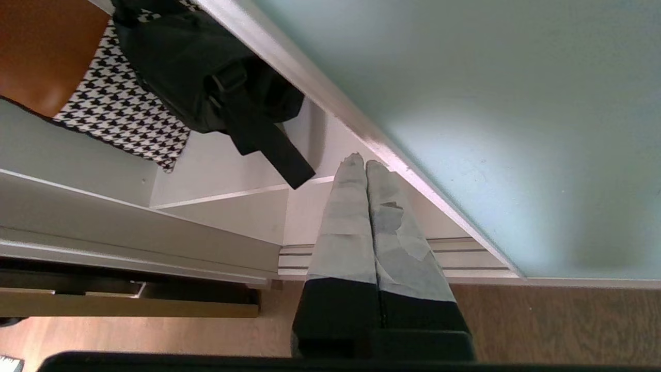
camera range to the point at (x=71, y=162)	25.0 inches
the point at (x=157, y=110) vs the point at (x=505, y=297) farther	the point at (x=505, y=297)
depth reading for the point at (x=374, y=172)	4.6 inches
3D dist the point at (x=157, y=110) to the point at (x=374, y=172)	25.8 inches
